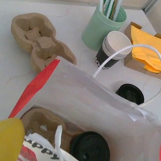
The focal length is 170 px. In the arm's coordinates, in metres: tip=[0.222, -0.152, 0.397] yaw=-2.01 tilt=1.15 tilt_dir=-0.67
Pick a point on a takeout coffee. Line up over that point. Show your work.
Takeout coffee: pixel (111, 51)
Spot straight below the gripper: (54, 159)
Offset right in the image ≈ 0.141 m
Offset up in the image ≈ 0.303 m
Image right, in the arm's axes = (cos(yaw), sin(yaw)) = (cos(-2.01), sin(-2.01)) = (-0.425, -0.905)
Image up, in the arm's axes = (-sin(yaw), cos(yaw)) = (0.905, -0.425)
Move = offset right * image right + offset up * image up = 0.141 * (-0.425, -0.905) + 0.303 * (0.905, -0.425) = (0.214, -0.256) m
New position = tip + move = (0.222, -0.152) + (0.214, -0.256) = (0.436, -0.408) m
Length of the move = sqrt(0.214^2 + (-0.256)^2) = 0.334 m
Lined up already (within 0.02 m)? 0.334 >= 0.02, so no
